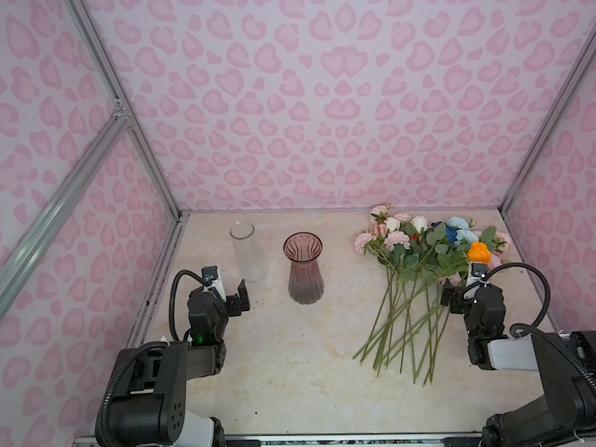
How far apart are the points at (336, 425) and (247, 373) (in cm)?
25.1
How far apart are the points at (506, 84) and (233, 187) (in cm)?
88.2
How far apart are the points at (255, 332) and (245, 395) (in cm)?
16.6
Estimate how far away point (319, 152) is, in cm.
109.5
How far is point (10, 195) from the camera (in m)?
0.635
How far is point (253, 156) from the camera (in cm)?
109.9
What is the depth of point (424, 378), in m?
0.859
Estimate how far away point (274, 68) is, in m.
0.899
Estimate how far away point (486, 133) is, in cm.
104.4
